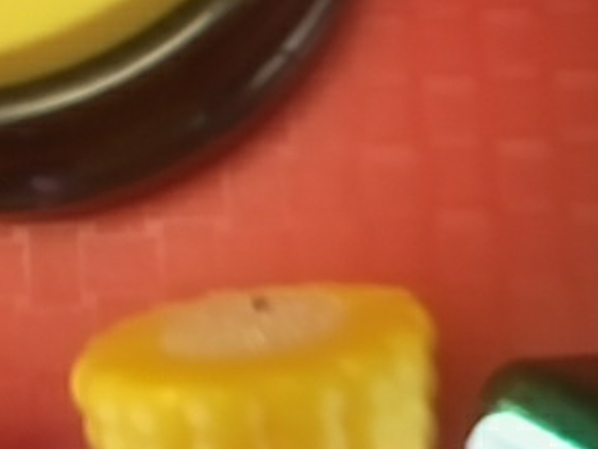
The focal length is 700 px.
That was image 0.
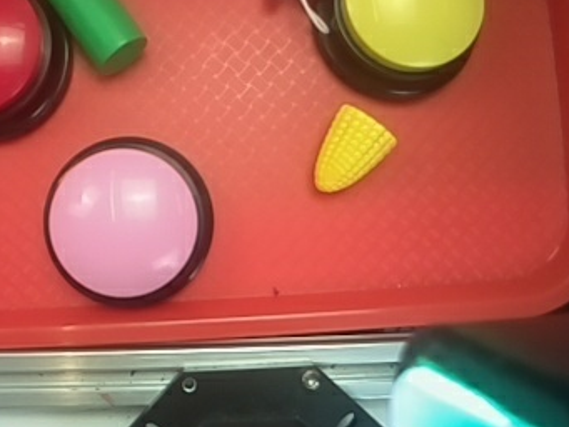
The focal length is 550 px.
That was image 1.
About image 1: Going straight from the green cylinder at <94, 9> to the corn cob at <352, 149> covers 0.145 m.
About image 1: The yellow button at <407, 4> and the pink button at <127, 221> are 0.169 m apart.
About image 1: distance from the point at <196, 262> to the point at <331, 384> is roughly 0.091 m
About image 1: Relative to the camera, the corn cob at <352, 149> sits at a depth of 0.282 m.
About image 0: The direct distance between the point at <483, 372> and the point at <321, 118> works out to 0.037 m.
